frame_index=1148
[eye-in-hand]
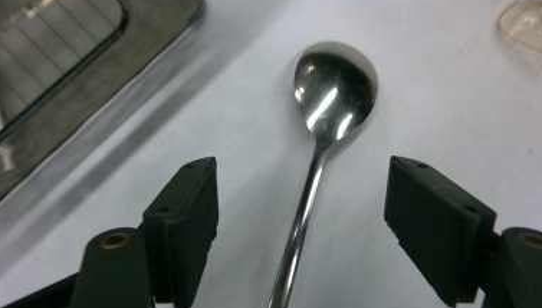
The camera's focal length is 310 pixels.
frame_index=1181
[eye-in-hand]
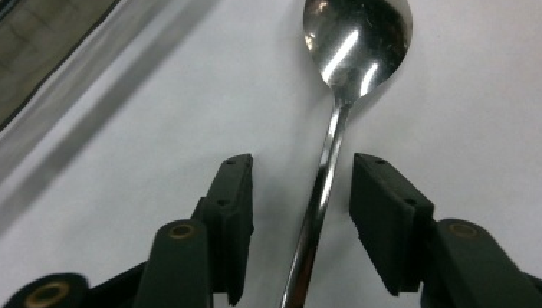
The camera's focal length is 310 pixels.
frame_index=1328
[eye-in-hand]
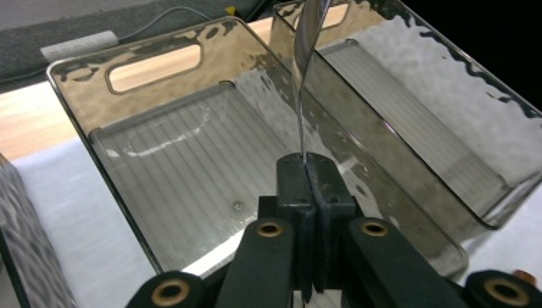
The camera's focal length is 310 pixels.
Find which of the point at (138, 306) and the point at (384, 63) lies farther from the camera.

point at (384, 63)

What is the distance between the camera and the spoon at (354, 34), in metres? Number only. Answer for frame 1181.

0.098

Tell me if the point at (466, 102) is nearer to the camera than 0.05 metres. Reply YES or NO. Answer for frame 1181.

NO

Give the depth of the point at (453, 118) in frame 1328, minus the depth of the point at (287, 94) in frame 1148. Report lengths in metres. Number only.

0.202

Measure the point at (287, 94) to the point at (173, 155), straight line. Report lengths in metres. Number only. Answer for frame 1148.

0.058

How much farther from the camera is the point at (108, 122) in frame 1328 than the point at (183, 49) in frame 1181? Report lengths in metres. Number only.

0.166

